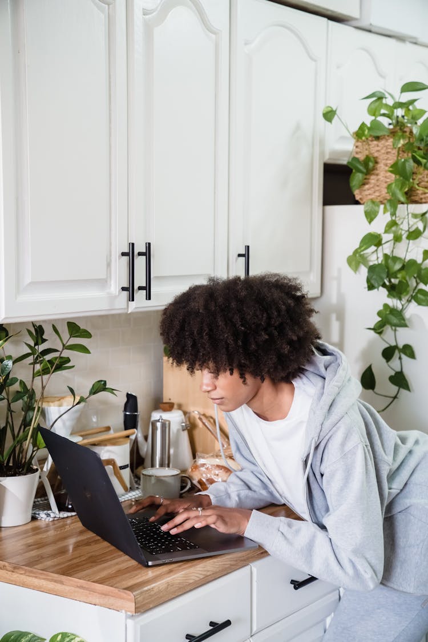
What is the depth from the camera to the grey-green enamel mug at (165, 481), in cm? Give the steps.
Edges: (140, 483), (190, 483)
Actual size parallel to the image plane ~ 13.3 cm
Size in pixels = 190 - 140 = 50 px
Focal length ~ 770 px
Distance = focal length * actual size / size in pixels = 770 * 13.3 / 50 = 204.8 cm
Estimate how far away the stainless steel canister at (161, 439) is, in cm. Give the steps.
Edges: (160, 416), (160, 468)
Actual size parallel to the image plane ~ 15.1 cm
Size in pixels = 468 - 416 = 52 px
Distance = focal length * actual size / size in pixels = 770 * 15.1 / 52 = 223.6 cm
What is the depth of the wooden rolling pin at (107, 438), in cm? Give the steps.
Edges: (78, 443), (136, 432)
Actual size parallel to the image plane ~ 16.3 cm
Size in pixels = sqrt((136 - 78)**2 + (443 - 432)**2) = 59 px
Distance = focal length * actual size / size in pixels = 770 * 16.3 / 59 = 212.7 cm
